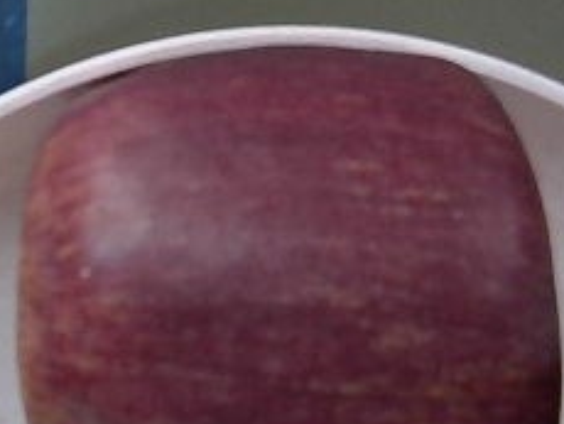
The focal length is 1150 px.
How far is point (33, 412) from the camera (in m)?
0.140
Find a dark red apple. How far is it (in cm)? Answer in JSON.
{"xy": [288, 314], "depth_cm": 12.5}
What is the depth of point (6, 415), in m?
0.205
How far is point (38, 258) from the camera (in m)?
0.137
